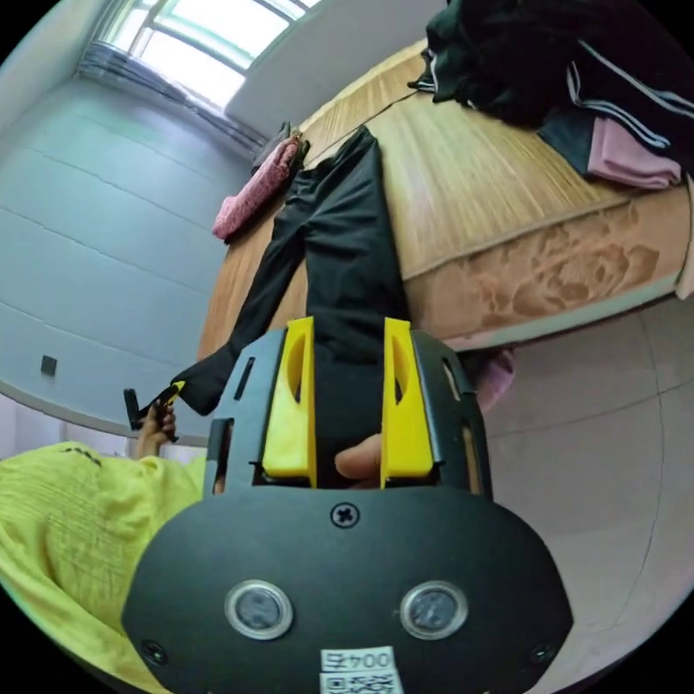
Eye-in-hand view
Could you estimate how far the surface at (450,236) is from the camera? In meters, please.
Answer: 0.315 meters or so.
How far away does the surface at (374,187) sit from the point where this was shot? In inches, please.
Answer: Roughly 17.0 inches from the viewpoint.
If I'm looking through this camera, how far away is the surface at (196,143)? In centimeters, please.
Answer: Estimated at 153.5 centimeters.
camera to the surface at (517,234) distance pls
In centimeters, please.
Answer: I'd estimate 24.4 centimeters.
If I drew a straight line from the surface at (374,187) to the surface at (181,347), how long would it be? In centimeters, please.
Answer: About 151.8 centimeters, straight-line.
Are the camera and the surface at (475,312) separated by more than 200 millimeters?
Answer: yes
